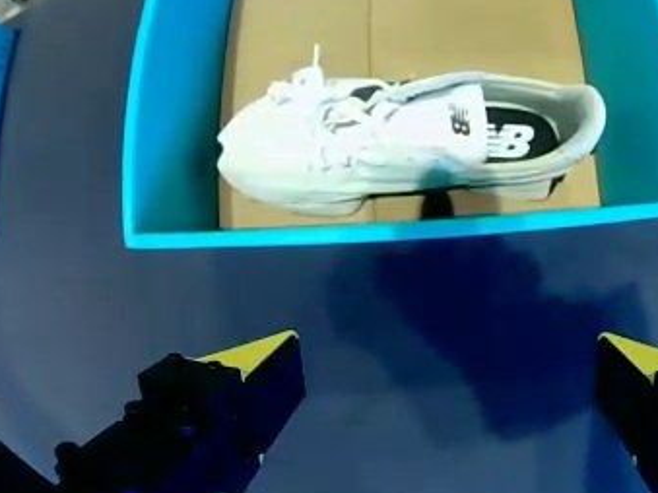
the spot at (338, 115) z-depth ... 11 inches.
depth to the spot at (606, 437) ... 13 inches.
less depth (the spot at (154, 4) vs the spot at (610, 492)) ... The spot at (154, 4).
